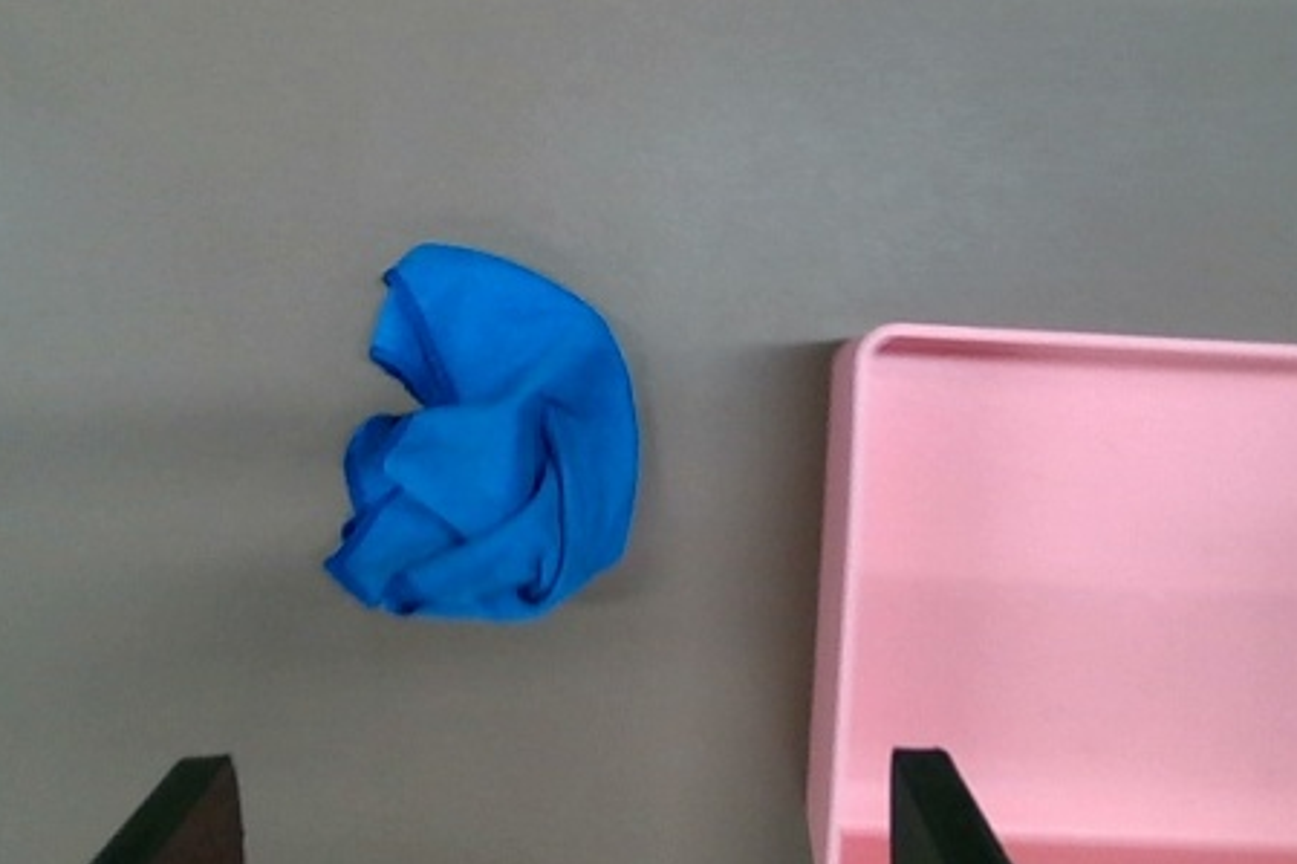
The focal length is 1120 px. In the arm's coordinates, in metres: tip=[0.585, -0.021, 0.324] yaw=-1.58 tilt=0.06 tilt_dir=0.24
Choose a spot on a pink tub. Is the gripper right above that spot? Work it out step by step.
Pink tub: pixel (1214, 599)
Spot straight below the gripper: (619, 468)
Offset right in the picture ~ 0.264 m
Offset up in the picture ~ -0.065 m
Picture right, in the arm's axes = (cos(yaw), sin(yaw)) = (cos(-1.58), sin(-1.58)) = (-0.009, -1.000)
Picture up, in the arm's axes = (-sin(yaw), cos(yaw)) = (1.000, -0.009)
Move = offset right * picture right + offset up * picture up = 0.264 * (-0.009, -1.000) + (-0.065) * (1.000, -0.009) = (-0.067, -0.263) m
Goal = tip + move = (0.585, -0.021) + (-0.067, -0.263) = (0.518, -0.284) m
Distance to move = sqrt((-0.067)**2 + (-0.263)**2) = 0.271 m
Lined up (within 0.02 m)? 0.271 >= 0.02, so no
